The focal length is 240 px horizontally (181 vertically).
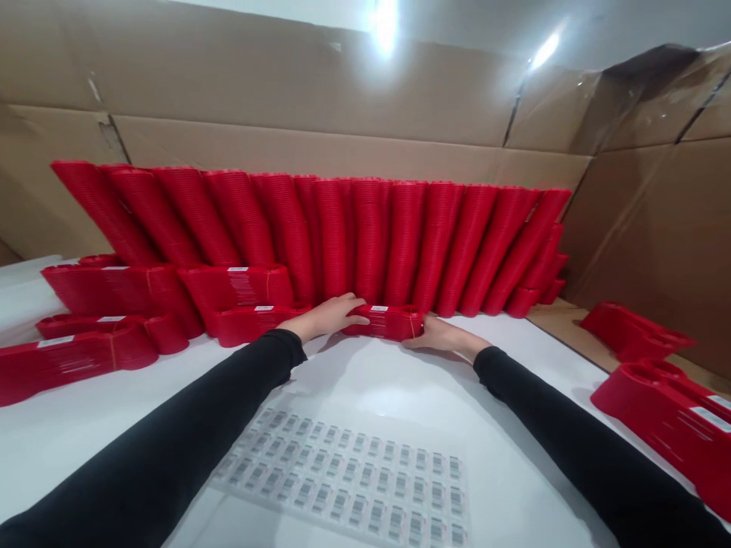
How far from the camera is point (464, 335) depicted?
328mm

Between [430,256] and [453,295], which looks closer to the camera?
[430,256]

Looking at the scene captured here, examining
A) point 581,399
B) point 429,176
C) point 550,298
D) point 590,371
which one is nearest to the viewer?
point 581,399

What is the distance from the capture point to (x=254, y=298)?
0.405 m

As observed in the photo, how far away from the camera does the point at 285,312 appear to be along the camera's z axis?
1.288 feet

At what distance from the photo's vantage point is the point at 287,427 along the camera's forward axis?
268mm

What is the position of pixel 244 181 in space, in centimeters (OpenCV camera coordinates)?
(-16.8, -17.2, 34.2)

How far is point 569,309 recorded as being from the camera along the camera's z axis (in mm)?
549

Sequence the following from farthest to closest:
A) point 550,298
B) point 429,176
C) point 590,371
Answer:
point 550,298, point 429,176, point 590,371

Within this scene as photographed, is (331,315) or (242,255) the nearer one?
(331,315)

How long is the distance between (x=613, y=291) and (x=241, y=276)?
72.5 cm

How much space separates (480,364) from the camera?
1.008 ft

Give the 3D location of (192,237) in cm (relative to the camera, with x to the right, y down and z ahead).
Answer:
(-25.6, -7.2, 36.6)

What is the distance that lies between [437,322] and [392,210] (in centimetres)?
25.0

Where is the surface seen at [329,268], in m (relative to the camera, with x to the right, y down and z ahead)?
(-0.063, -0.014, 0.422)

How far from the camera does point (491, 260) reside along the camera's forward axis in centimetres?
45.2

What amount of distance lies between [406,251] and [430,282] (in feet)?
0.338

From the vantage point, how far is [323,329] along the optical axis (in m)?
0.328

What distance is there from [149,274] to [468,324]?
56.2 cm

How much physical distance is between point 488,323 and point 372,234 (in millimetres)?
347

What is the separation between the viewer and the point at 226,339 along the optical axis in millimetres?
398

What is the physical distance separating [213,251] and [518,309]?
59.3 centimetres

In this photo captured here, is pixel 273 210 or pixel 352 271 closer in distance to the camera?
pixel 273 210
